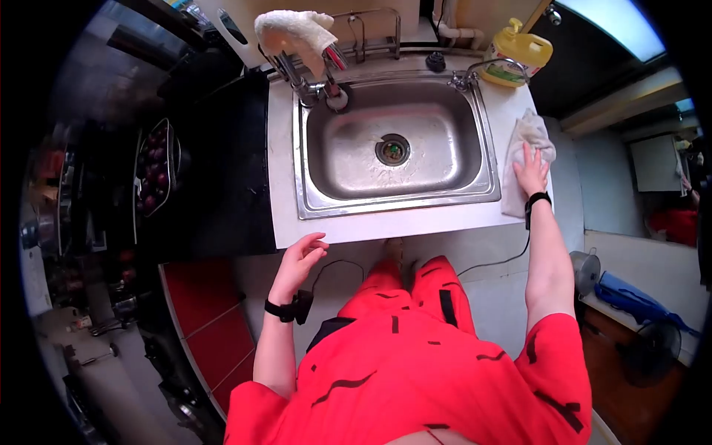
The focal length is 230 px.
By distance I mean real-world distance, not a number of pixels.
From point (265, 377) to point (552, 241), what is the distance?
572 mm

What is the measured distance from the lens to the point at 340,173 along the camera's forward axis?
68.9 centimetres

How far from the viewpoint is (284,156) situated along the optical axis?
55.2cm

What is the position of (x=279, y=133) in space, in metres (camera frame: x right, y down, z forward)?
(-0.245, -0.271, 0.549)

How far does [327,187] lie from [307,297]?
0.330 meters

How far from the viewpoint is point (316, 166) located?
61.7 centimetres

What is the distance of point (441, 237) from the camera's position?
1259mm

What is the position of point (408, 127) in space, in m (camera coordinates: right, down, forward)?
(0.130, -0.338, 0.674)

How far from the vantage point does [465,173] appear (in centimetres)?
62.4

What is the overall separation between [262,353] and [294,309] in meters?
0.111

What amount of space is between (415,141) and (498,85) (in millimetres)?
330

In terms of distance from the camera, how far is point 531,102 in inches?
18.28

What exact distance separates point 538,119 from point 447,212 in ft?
1.386

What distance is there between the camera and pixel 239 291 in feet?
4.619

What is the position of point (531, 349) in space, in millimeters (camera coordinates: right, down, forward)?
(210, 151, 209)

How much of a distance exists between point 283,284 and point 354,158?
45.9 centimetres

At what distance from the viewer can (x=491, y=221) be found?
0.526 metres

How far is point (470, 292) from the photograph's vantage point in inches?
50.74
